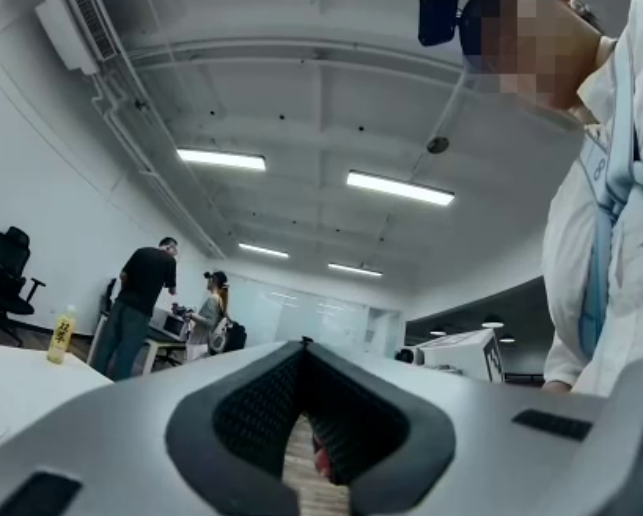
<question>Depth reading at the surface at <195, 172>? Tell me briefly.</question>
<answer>4.08 m, roughly.</answer>
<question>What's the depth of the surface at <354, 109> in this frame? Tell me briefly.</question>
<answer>About 2.44 m from the camera.</answer>
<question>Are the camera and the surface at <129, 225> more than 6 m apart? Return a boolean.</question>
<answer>false</answer>
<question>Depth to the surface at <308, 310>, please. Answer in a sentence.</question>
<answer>That's 5.82 m.</answer>
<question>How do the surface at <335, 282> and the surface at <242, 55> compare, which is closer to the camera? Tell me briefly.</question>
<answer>Should be the surface at <242, 55>.</answer>
